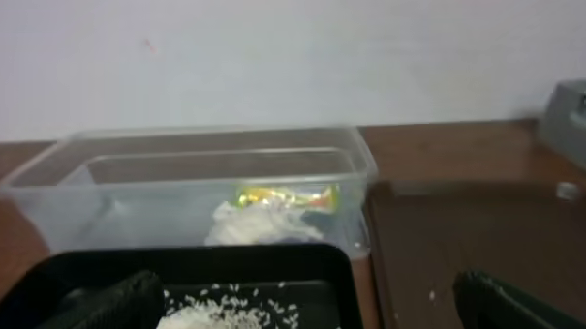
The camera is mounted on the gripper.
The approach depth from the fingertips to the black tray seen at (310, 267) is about 15.5 centimeters.
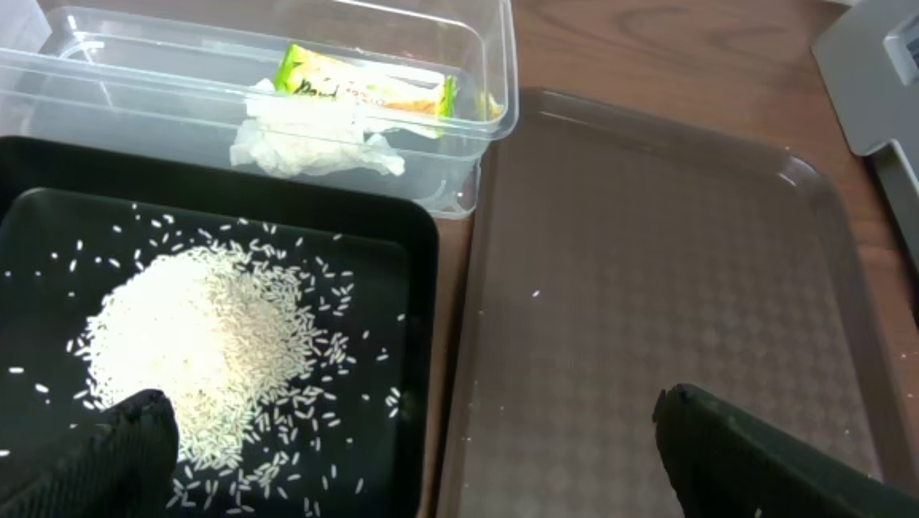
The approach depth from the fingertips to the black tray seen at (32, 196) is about 22.4 centimeters.
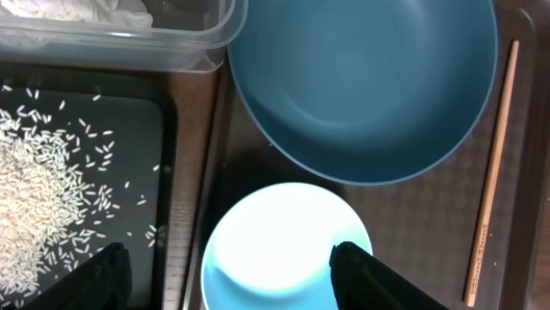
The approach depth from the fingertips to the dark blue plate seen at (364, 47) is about 21.7 centimeters.
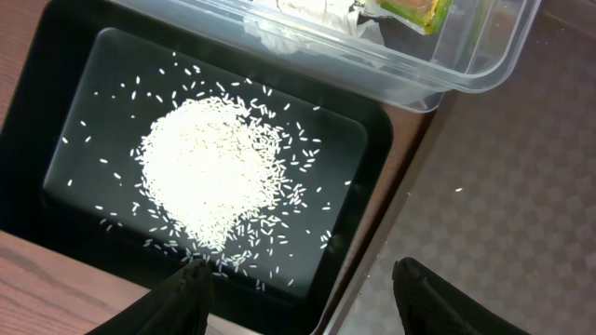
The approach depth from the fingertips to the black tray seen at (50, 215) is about 14.5 centimeters.
